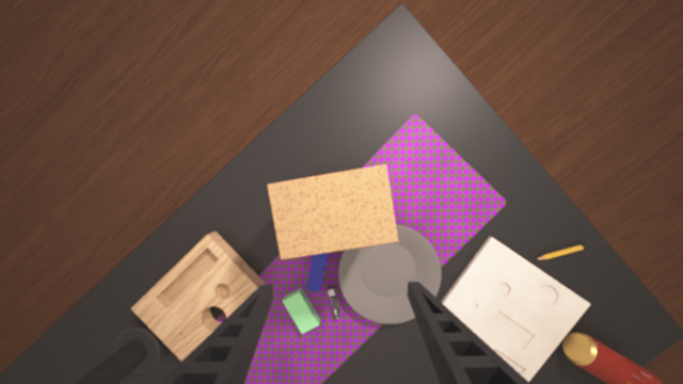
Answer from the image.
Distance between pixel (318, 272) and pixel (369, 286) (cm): 9.9 centimetres
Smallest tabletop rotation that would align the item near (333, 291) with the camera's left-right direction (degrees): 77 degrees
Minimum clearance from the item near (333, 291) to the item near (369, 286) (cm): 1.4 centimetres
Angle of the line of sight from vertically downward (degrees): 4 degrees
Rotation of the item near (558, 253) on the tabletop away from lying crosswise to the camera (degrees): 17 degrees
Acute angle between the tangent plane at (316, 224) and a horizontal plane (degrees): 0 degrees
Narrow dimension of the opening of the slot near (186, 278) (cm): 2.9 centimetres
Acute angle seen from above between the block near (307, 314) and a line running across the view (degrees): 60 degrees
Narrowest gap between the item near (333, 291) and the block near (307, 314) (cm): 3.0 centimetres
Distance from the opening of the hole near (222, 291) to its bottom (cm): 1.4 centimetres
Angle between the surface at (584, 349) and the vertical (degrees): 0 degrees
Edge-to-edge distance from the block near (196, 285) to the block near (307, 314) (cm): 2.7 centimetres
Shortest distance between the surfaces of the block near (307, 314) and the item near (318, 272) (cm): 1.4 centimetres
